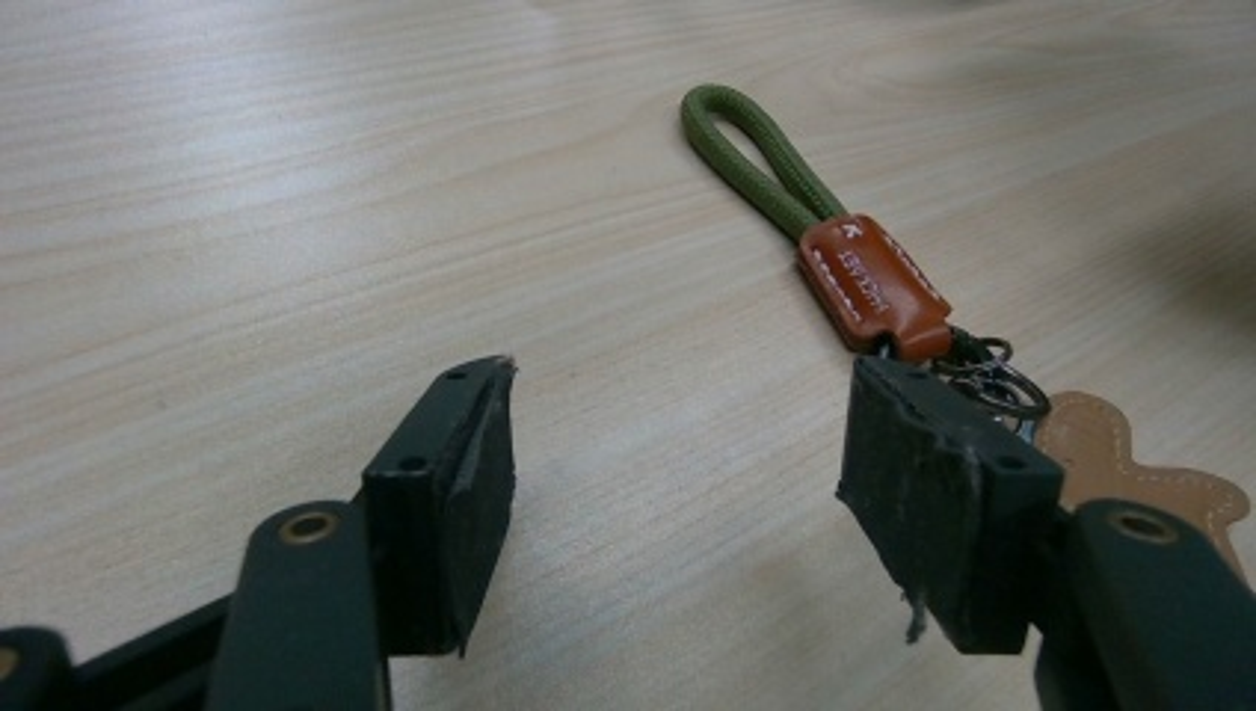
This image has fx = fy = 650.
Question: To pass between the tan leather tag at (1082,431) and the orange leather tag at (878,297) without going around either, which side of the orange leather tag at (878,297) should the fingers skim past, right or left?
[1] right
[2] left
Answer: [1]

Question: When the orange leather tag at (878,297) and the tan leather tag at (1082,431) are slid together sideways, which edge of the tan leather tag at (1082,431) makes contact, left or right?
[1] left
[2] right
Answer: [1]

